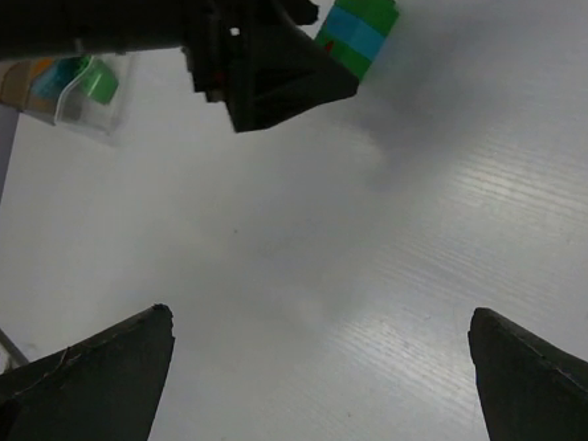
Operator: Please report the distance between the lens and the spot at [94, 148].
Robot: Roughly 63.4 cm
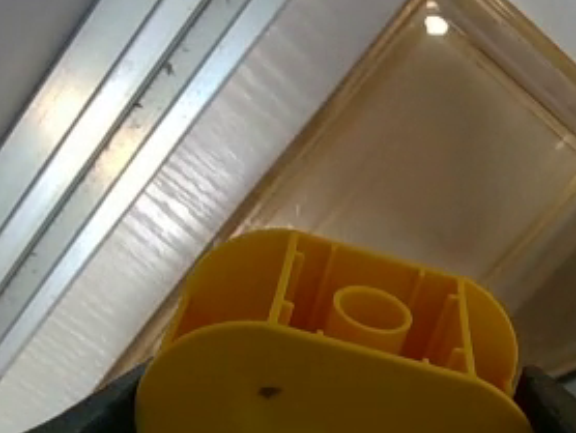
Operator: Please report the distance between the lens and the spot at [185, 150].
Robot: Roughly 23.2 cm
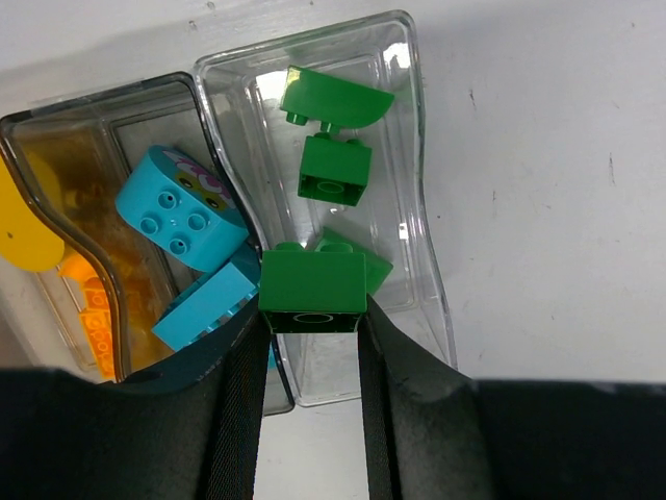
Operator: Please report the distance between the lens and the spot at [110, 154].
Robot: Roughly 21.6 cm
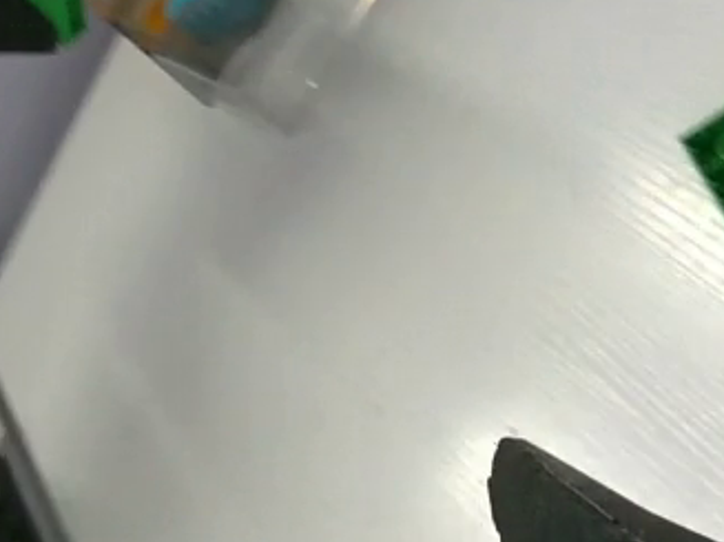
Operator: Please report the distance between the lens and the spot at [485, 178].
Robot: Roughly 43.2 cm
